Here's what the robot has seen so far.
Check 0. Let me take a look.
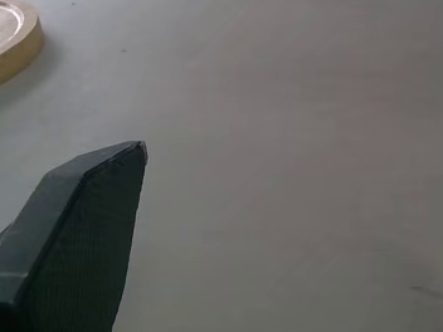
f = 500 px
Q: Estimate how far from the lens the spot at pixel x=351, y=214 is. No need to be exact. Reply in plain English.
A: Roughly 160 millimetres from the viewpoint.
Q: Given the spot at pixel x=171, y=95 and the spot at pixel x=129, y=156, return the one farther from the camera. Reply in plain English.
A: My answer is the spot at pixel x=171, y=95.
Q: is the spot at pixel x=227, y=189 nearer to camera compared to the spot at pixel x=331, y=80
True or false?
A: true
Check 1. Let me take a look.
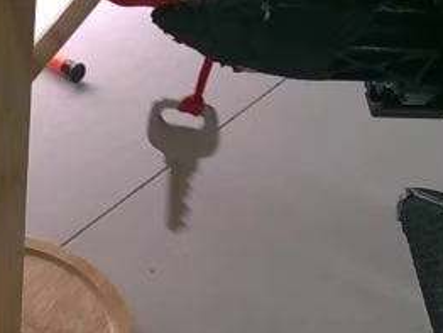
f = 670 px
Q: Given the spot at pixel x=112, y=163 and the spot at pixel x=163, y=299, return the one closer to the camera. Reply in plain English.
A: Pretty sure it's the spot at pixel x=163, y=299.
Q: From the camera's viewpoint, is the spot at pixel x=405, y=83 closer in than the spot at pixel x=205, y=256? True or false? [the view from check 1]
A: true
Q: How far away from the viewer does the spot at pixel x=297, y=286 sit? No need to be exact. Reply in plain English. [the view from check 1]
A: It's about 383 millimetres away.
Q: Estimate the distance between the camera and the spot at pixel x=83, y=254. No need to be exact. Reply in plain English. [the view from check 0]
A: Approximately 75 millimetres.
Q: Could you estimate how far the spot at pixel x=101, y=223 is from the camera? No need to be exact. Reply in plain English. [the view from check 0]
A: The depth is 81 millimetres.
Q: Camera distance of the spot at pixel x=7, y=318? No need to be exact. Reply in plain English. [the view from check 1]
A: Close to 280 millimetres.
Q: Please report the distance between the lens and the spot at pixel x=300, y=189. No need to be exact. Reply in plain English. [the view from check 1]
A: 469 millimetres or so.
